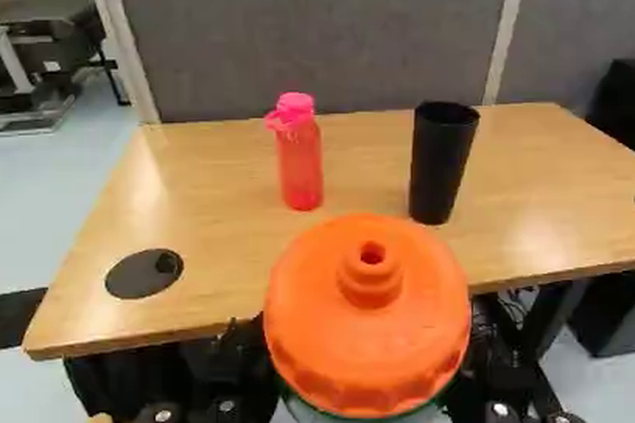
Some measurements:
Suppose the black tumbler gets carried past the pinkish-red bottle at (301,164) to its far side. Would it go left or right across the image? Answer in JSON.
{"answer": "left"}

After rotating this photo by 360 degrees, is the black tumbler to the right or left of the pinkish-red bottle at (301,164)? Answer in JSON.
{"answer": "right"}

